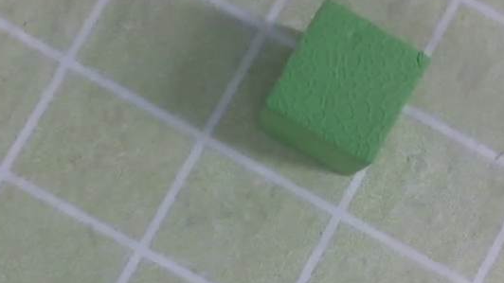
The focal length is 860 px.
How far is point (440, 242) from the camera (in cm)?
27.0
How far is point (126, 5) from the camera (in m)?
0.270
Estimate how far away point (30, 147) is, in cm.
26.6
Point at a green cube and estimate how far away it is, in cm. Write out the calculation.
Position in the image: (353, 70)
Opposite edges: (306, 155), (377, 28)
Size in the image = sqrt((377 - 306)^2 + (155 - 28)^2) = 145 px
Actual size: about 4.2 cm
Depth = focal length * actual size / size in the image = 860 * 4.2 / 145 = 24.9 cm
